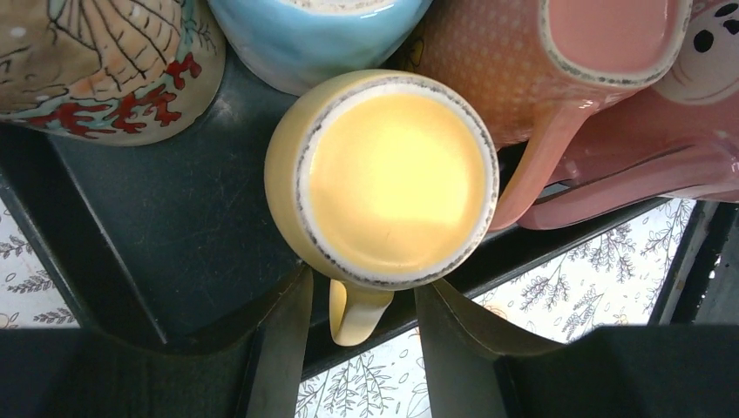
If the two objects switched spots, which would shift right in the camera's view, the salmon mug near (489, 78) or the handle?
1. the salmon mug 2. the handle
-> 2
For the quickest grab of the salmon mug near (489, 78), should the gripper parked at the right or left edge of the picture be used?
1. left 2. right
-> 2
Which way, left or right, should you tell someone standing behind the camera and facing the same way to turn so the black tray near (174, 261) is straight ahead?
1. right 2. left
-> 2
